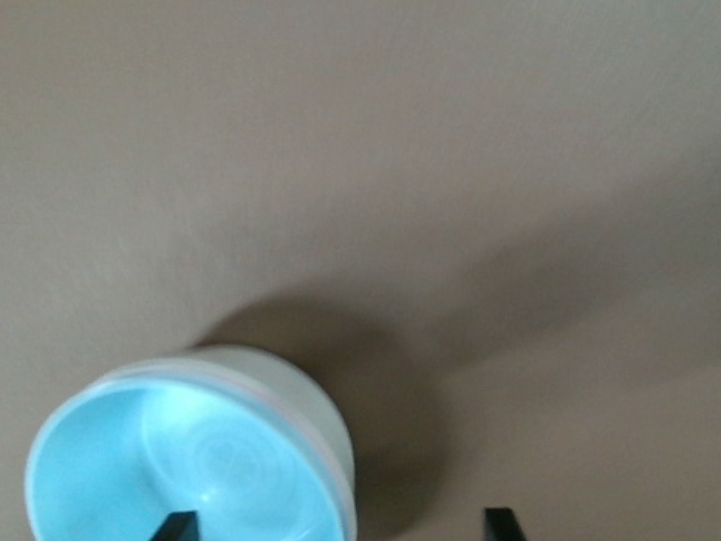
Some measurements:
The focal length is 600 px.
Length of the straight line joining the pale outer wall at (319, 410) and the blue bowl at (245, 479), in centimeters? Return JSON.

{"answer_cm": 5.2}

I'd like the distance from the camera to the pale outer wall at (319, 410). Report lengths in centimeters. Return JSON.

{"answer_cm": 23.4}

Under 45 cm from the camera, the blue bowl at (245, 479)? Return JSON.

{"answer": true}

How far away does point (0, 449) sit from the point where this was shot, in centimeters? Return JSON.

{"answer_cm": 30.0}

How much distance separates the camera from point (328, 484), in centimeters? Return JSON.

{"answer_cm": 19.7}

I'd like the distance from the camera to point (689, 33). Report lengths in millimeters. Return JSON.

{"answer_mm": 191}

